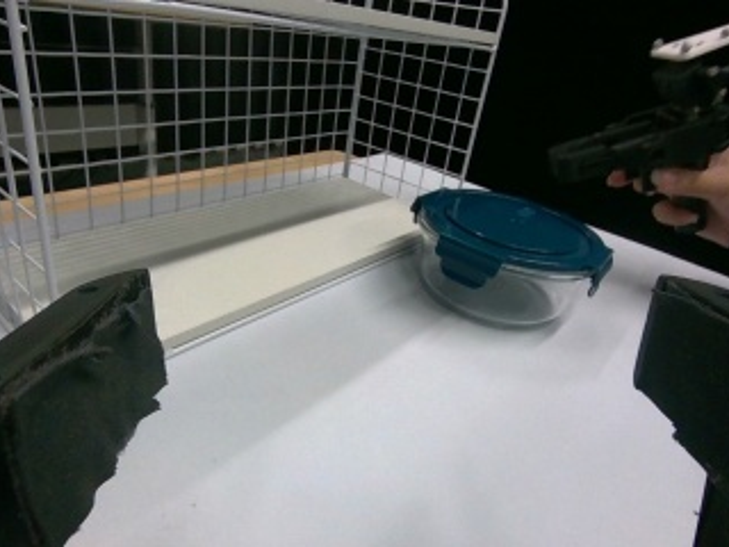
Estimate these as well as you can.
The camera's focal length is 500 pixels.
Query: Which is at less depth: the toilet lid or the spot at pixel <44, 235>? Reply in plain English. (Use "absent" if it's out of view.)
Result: absent
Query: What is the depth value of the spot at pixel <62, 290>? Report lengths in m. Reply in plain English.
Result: 0.307 m from the camera.
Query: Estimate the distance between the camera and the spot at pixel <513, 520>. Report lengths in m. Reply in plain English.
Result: Looks like 0.234 m.
